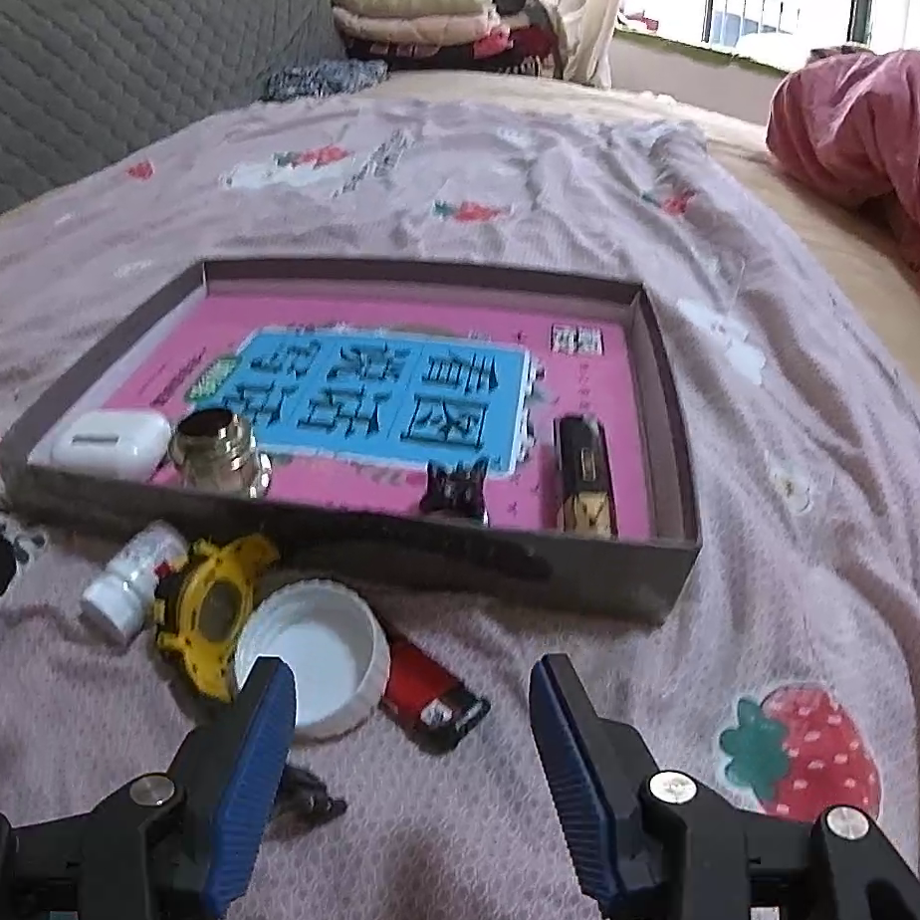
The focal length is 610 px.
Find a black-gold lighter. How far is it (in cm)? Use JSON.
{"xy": [582, 479], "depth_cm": 22.2}
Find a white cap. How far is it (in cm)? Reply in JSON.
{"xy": [319, 659], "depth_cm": 19.9}
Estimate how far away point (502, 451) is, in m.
0.270
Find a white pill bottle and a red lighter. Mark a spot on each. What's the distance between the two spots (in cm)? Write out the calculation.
White pill bottle: pixel (131, 579), depth ≈ 20.8 cm
Red lighter: pixel (433, 689), depth ≈ 19.3 cm
Gap across the image ≈ 11.5 cm
Depth gap = 20.8 - 19.3 = 1.5 cm
Total distance = √(gap across the image² + depth gap²) = √(11.5² + 1.5²) = 11.6 cm
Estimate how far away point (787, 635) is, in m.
0.194
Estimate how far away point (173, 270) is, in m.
0.434
